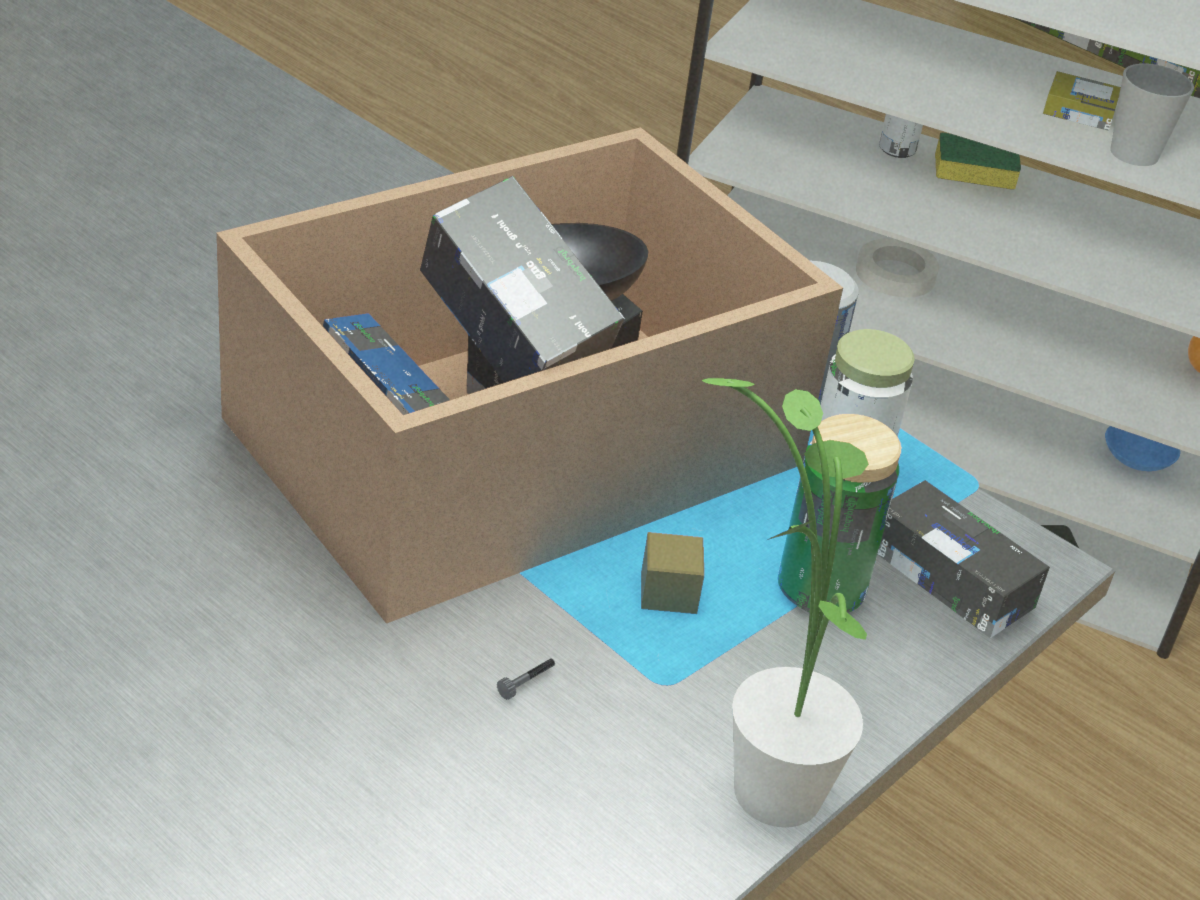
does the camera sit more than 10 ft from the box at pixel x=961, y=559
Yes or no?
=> No
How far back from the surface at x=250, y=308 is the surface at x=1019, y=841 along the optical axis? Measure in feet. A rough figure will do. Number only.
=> 3
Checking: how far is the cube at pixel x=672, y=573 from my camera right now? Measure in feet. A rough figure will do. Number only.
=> 4
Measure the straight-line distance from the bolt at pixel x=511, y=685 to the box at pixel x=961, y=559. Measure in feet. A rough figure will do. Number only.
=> 1
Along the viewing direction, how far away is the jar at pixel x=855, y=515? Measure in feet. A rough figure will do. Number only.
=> 4
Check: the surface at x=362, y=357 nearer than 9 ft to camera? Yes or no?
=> Yes
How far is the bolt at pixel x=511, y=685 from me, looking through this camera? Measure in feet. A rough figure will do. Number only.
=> 4
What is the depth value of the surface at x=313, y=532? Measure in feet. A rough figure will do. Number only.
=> 4
